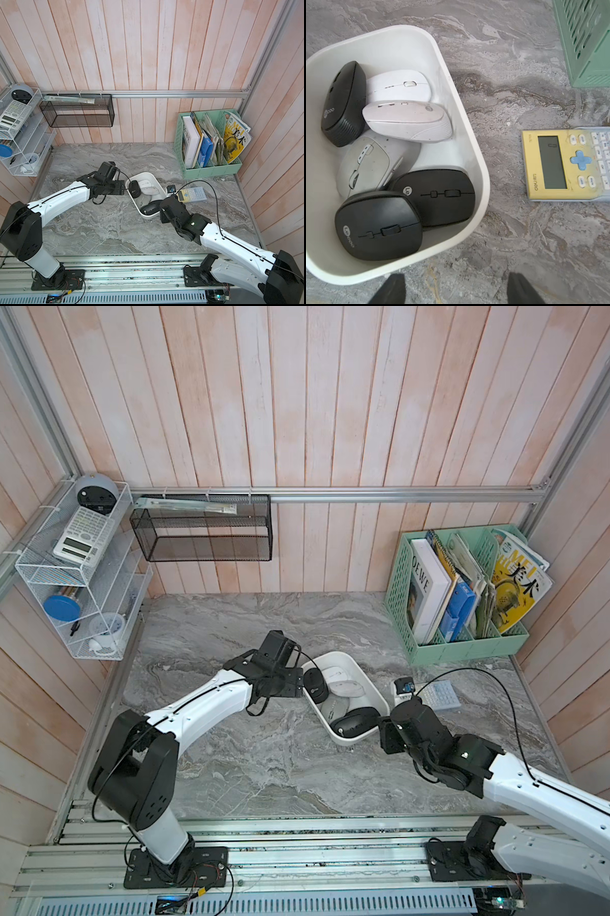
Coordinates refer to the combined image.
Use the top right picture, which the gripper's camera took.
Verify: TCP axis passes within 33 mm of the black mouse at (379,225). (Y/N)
N.
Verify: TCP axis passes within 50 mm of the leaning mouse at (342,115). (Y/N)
N.
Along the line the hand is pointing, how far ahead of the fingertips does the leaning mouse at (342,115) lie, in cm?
Around 15.6 cm.
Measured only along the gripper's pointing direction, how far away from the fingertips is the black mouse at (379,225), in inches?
Around 2.9 in.
